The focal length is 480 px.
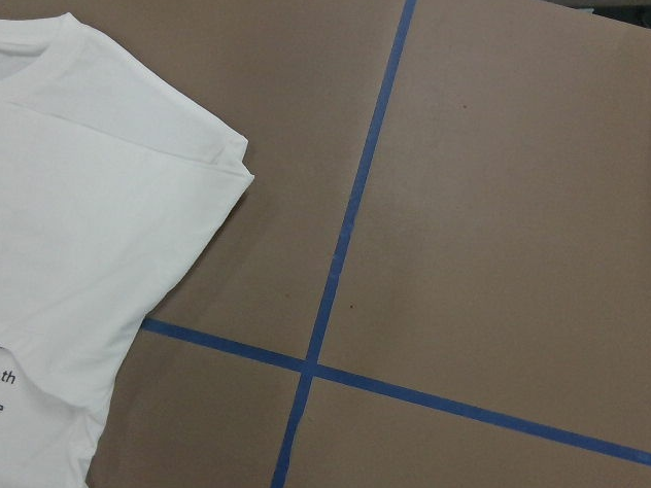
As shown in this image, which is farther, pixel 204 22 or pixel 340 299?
pixel 204 22

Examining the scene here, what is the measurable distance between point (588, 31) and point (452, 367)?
0.354m

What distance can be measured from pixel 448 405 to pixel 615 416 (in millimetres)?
138

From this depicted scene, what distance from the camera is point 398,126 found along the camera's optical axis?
0.435 m

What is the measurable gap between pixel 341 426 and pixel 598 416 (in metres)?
0.210

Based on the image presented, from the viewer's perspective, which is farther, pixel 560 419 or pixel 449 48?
pixel 449 48

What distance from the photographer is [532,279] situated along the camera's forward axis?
409 millimetres

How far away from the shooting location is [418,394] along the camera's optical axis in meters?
0.384

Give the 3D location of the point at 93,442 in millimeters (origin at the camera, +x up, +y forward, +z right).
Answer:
(-148, 356, -174)

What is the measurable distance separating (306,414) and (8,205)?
0.996 feet

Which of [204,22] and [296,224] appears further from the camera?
[204,22]

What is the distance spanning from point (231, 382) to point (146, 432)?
73 mm

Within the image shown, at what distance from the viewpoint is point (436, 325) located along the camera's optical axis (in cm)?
39.7

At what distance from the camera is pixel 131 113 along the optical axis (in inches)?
16.73

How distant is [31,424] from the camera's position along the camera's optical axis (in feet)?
1.187

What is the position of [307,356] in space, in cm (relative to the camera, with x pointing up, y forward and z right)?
(-9.1, 38.7, -1.5)

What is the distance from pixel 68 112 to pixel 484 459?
0.458 meters

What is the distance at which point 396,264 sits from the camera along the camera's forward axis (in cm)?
40.7

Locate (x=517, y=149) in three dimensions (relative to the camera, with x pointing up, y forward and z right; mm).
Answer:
(86, 435, 175)

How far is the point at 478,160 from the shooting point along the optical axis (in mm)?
431

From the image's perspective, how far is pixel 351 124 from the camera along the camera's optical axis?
43.3 cm
